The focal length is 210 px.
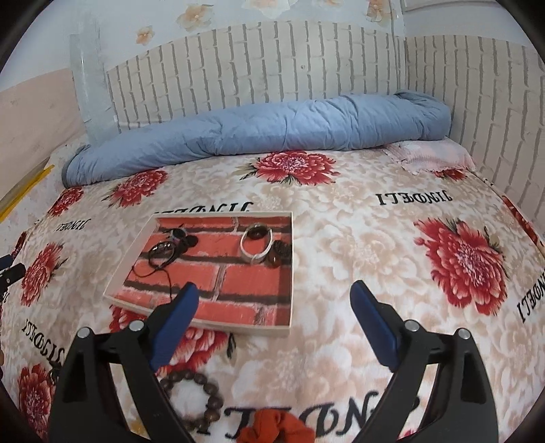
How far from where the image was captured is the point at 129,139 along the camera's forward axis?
781 millimetres

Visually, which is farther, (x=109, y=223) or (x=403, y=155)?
(x=403, y=155)

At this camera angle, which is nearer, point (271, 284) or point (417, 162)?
point (271, 284)

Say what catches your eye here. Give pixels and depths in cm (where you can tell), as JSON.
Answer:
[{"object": "bed", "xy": [358, 239], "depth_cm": 38.0}, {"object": "bead bracelet", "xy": [196, 399]}, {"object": "tray", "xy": [288, 266]}]

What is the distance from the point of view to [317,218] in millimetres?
421

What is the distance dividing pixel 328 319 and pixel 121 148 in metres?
1.040

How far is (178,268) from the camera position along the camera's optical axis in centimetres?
35.8

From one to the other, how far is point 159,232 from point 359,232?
439mm

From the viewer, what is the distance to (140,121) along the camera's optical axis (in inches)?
39.30

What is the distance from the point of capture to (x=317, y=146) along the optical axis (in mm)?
726

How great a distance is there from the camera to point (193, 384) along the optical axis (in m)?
0.202

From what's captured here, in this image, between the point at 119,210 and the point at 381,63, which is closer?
the point at 119,210

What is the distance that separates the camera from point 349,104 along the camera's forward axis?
71.2cm

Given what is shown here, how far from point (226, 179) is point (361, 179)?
402 mm

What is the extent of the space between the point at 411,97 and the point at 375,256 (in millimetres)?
851

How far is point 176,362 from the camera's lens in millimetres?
225

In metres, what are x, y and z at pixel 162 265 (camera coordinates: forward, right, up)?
(0.359, -0.212, -0.081)

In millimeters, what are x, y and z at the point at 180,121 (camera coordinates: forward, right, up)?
(863, -449, 496)
